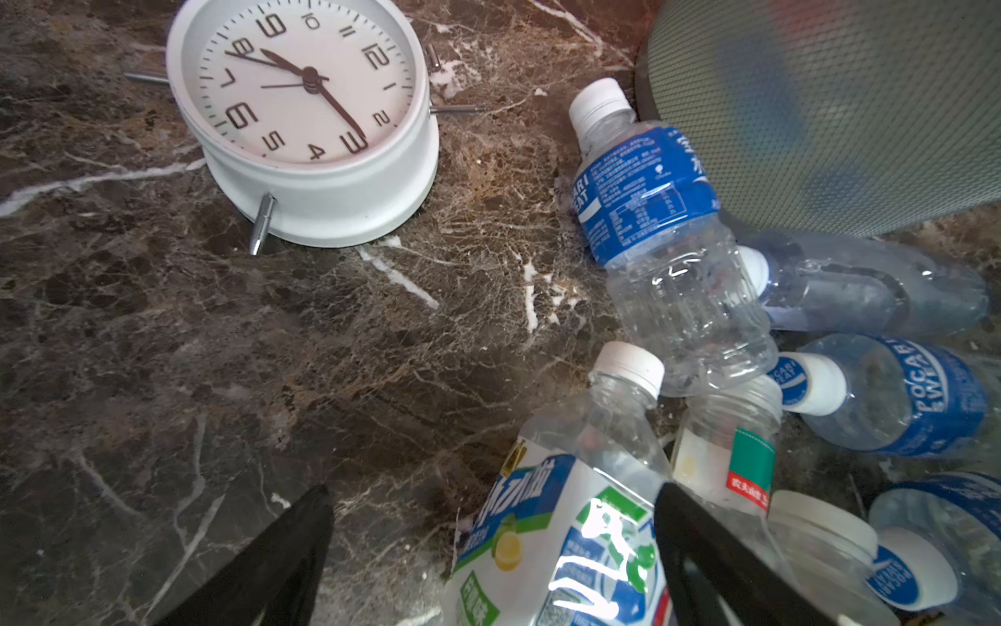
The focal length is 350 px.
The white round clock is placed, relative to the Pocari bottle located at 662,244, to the left in this shot.
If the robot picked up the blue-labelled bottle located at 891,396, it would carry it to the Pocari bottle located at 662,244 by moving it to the left in the frame.
